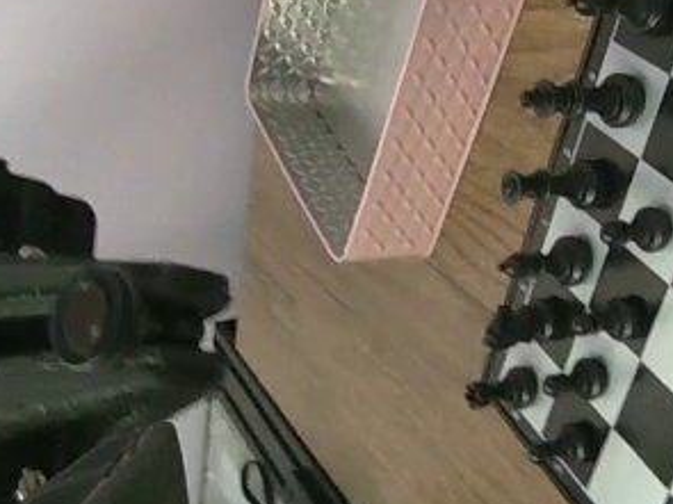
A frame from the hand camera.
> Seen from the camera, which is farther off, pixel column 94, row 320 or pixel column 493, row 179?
pixel column 493, row 179
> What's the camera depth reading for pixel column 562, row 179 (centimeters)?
approximately 31.4cm
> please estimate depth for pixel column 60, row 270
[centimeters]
approximately 14.8cm
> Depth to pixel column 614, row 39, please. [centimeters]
approximately 30.7cm
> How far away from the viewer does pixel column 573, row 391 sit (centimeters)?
approximately 33.0cm
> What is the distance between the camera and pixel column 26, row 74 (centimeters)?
approximately 67.8cm
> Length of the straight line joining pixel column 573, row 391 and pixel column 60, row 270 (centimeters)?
approximately 23.0cm
